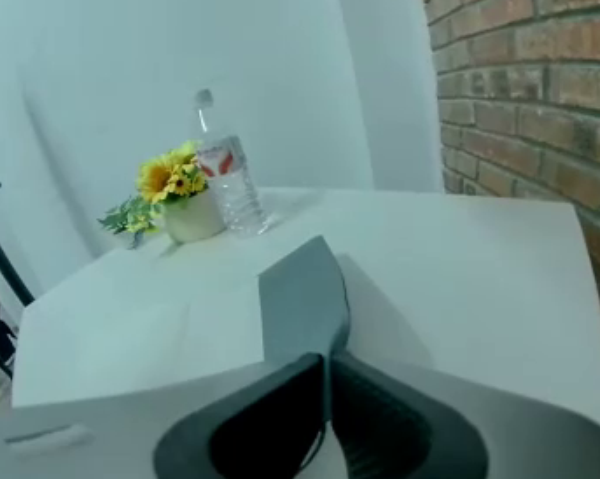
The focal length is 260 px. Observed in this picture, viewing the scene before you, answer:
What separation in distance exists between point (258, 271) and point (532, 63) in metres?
0.473

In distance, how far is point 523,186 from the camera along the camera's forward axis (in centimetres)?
34.0

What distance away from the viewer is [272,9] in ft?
1.960

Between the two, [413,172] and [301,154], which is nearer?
[413,172]

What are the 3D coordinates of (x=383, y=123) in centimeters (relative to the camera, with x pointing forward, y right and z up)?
(61.4, 21.2, 29.8)

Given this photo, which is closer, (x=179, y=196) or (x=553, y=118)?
(x=553, y=118)

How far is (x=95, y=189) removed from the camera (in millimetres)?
891

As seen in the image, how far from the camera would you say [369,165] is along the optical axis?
679mm

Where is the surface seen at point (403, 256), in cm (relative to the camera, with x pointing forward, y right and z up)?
(27.4, 11.2, -1.9)

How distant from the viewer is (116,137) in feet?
2.607

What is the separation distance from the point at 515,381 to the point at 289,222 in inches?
13.98

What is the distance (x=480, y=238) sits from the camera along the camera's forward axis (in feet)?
0.841

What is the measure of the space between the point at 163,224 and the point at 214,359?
32.6cm

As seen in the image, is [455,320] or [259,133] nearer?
[455,320]

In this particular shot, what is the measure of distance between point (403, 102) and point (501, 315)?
1.930 ft

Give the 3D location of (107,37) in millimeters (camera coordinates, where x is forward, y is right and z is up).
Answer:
(628, -648, 641)

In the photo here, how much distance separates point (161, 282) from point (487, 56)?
641mm

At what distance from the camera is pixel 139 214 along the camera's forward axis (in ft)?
1.363

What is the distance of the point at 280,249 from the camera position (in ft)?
1.175

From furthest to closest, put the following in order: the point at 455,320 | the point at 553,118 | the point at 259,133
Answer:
1. the point at 259,133
2. the point at 553,118
3. the point at 455,320

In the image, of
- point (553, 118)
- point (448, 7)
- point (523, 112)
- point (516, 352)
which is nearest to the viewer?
point (516, 352)

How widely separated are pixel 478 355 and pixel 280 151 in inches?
30.04

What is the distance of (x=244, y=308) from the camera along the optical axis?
0.882ft
